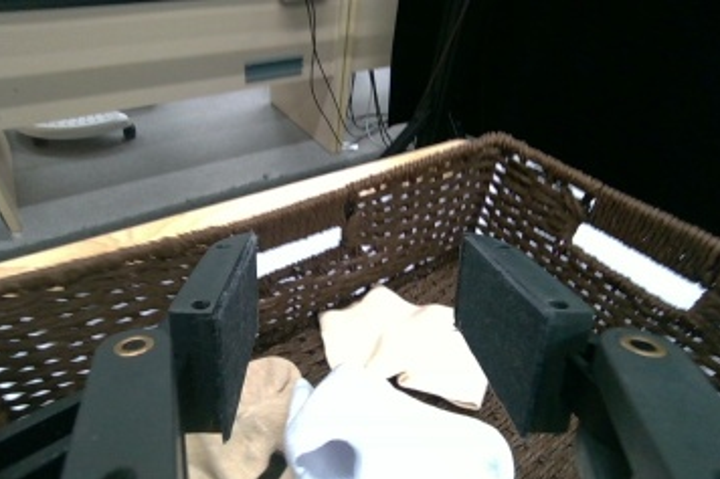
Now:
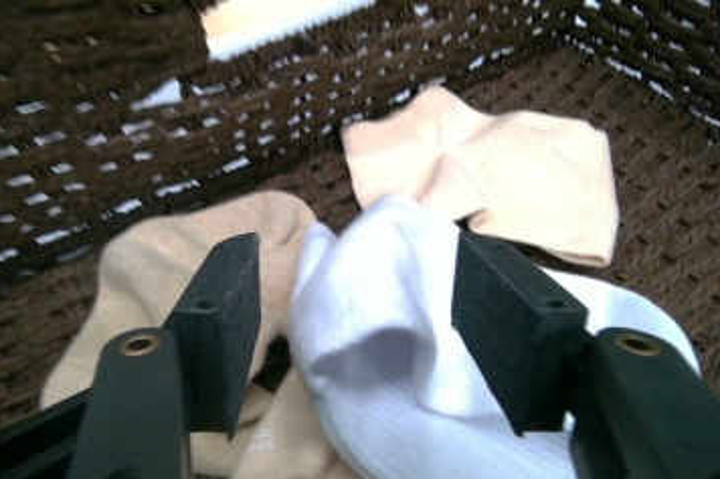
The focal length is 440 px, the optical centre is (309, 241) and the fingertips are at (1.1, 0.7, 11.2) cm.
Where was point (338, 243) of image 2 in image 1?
[315, 391]
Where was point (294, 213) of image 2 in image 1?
[287, 371]
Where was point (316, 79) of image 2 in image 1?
[303, 288]
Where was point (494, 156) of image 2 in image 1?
[415, 335]
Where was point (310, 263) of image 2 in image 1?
[297, 404]
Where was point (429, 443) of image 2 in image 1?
out of view
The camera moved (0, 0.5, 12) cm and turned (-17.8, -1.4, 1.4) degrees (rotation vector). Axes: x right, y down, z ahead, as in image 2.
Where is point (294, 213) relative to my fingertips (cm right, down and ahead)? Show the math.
Same point in image 1: (287, 371)
Lens distortion: small
Without the rotation = (287, 371) rotated by (17.8, 1.4, -1.4) degrees = (300, 231)
Parallax in y = 231 - 213 = 18 px
Pixels from centre = 231 - 241 = -10 px
Depth = (focal length * move down - pixels from centre * move ahead) / parallax = (440 * 0.5 - (-10) * 12) / 18 = (220 - (-120)) / 18 = 340 / 18 = 18.9 cm
Right of the camera = (x - centre x) * depth / focal length = (294 - 309) * 18.9 / 440 = -0.6 cm
Down from the camera = (y - centre y) * depth / focal length = (213 - 241) * 18.9 / 440 = -1.2 cm
From the fingertips = (right, down, depth) - fingertips = (-0.6, -1.2, 18.9) - (1.1, 0.7, 11.2) = (-1.7, -1.9, 7.7) cm
Would closing now pinch that exact spot? no
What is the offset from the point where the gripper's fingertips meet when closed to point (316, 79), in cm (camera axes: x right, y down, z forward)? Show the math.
Same point in image 1: (303, 288)
Lens distortion: small
Without the rotation = (303, 288) rotated by (17.8, 1.4, -1.4) degrees = (313, 150)
Parallax in y = 150 - 79 = 71 px
Pixels from centre = 150 - 241 = -91 px
Depth = (focal length * move down - pixels from centre * move ahead) / parallax = (440 * 0.5 - (-91) * 12) / 71 = (220 - (-1092)) / 71 = 1312 / 71 = 18.5 cm
Right of the camera = (x - centre x) * depth / focal length = (316 - 309) * 18.5 / 440 = 0.3 cm
Down from the camera = (y - centre y) * depth / focal length = (79 - 241) * 18.5 / 440 = -6.8 cm
From the fingertips = (right, down, depth) - fingertips = (0.3, -6.8, 18.5) - (1.1, 0.7, 11.2) = (-0.8, -7.5, 7.3) cm
Would closing now pinch that exact spot? no
